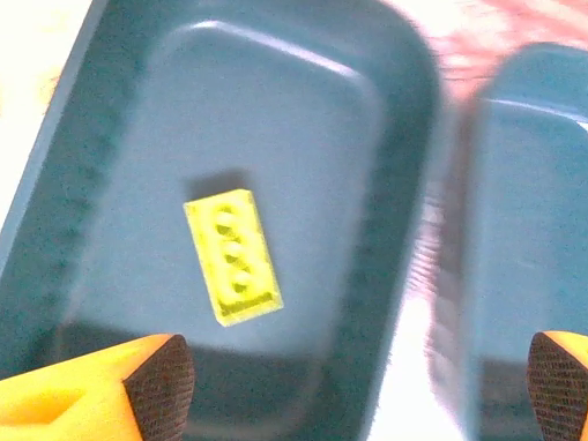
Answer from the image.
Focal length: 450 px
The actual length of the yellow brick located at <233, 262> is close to 7 cm.
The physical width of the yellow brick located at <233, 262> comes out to 3 cm.
